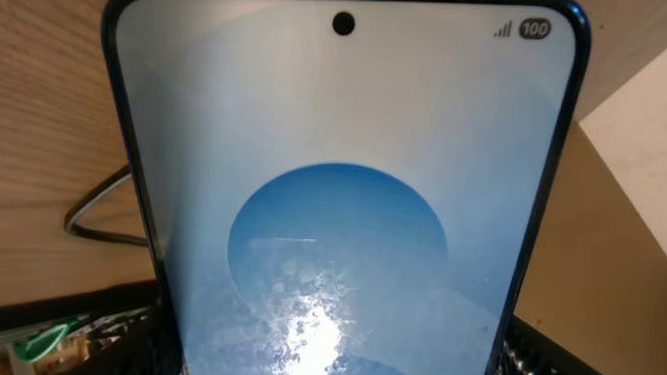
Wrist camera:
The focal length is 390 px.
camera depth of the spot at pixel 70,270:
31.0 centimetres
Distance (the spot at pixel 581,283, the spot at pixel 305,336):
94.4 centimetres
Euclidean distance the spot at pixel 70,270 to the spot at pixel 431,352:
32.7 centimetres
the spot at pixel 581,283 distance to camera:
82.9 centimetres
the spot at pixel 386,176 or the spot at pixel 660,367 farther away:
The spot at pixel 660,367
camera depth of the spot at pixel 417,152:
6.6 centimetres
